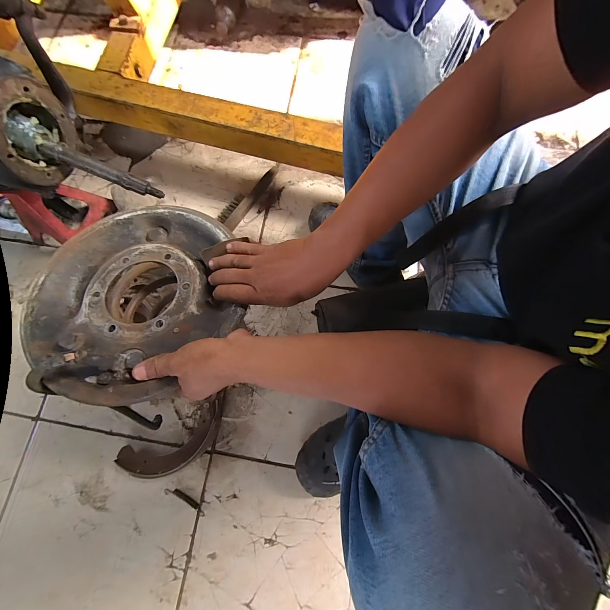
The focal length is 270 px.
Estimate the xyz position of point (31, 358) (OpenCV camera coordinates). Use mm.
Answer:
(-303, 59, 304)

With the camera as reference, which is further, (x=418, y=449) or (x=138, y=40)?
(x=138, y=40)

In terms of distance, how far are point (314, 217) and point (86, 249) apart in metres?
0.455

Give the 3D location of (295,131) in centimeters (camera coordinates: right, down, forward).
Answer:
(-2.1, -37.0, 58.4)

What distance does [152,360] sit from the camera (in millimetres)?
295

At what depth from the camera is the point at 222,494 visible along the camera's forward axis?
22.10 inches

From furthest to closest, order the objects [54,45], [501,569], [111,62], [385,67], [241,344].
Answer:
1. [54,45]
2. [111,62]
3. [385,67]
4. [241,344]
5. [501,569]

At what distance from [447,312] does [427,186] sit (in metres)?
0.142

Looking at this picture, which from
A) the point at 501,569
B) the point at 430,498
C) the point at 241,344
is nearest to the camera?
the point at 501,569

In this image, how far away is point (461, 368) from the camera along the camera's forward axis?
224mm

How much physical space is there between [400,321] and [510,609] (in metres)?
0.255

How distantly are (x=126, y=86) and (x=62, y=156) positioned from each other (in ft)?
0.986

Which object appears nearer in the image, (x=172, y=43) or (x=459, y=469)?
(x=459, y=469)

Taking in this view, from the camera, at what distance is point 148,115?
628 mm

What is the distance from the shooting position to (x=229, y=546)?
1.766ft

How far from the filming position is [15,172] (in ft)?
1.324

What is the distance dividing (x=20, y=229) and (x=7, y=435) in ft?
1.661

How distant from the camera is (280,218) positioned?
2.372 feet

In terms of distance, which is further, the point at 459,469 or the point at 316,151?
the point at 316,151

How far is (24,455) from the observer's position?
1.889ft

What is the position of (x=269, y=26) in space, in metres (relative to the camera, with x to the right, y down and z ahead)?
(-0.112, -0.878, 0.863)

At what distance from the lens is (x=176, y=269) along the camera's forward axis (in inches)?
14.48

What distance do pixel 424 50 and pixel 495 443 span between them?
39.8cm
